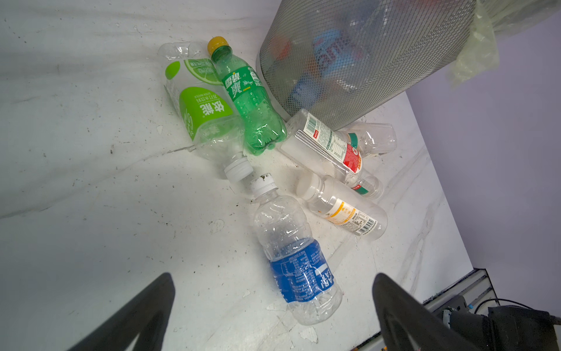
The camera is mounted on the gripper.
With x increasing rightward in the image, would sorting the list [the white-capped bottle at (334, 201), the white cap at (238, 170)] by ascending x leave it unchanged? no
Nudge the white-capped bottle at (334, 201) a little rightward in the picture: are the white cap at (238, 170) and the white-capped bottle at (334, 201) then closer together or further apart? further apart
